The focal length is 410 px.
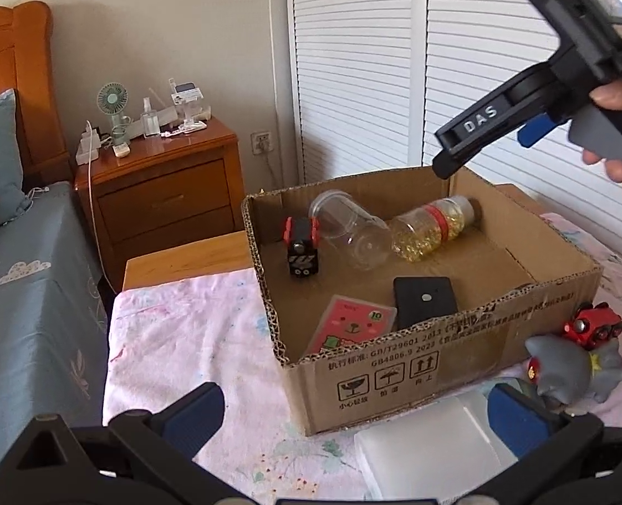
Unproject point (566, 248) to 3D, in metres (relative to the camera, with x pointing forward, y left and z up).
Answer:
(0.297, -0.211, 0.008)

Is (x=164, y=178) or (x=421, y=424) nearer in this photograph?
(x=421, y=424)

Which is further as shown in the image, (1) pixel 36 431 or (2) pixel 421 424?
(2) pixel 421 424

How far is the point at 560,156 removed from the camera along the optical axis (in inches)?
22.10

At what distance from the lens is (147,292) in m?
0.414

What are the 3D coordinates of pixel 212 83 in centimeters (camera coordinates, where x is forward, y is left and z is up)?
(139.7, 37.1, 62.1)

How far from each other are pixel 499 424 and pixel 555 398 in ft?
0.537

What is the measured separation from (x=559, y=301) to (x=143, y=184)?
3.447 feet

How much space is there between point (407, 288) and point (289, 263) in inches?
4.27

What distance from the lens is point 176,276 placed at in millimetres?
443

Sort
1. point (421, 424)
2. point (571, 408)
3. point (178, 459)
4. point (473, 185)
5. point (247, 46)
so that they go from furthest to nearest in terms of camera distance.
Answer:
1. point (247, 46)
2. point (473, 185)
3. point (571, 408)
4. point (421, 424)
5. point (178, 459)

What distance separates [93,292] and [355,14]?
985 mm

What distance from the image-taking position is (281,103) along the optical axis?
1.545 metres

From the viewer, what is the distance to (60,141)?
3.454 ft

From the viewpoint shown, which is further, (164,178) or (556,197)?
(164,178)

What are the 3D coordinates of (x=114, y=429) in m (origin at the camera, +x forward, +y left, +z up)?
(0.081, 0.046, -0.039)

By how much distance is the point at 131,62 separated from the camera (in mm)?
1217

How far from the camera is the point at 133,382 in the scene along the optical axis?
1.027 feet

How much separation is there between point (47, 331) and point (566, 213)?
2.793ft

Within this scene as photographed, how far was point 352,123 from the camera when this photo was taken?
1.192 metres

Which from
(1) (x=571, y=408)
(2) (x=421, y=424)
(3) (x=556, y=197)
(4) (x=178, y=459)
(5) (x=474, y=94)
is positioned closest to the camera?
(4) (x=178, y=459)

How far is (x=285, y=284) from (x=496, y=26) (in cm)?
57.8

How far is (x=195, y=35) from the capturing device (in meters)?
1.283
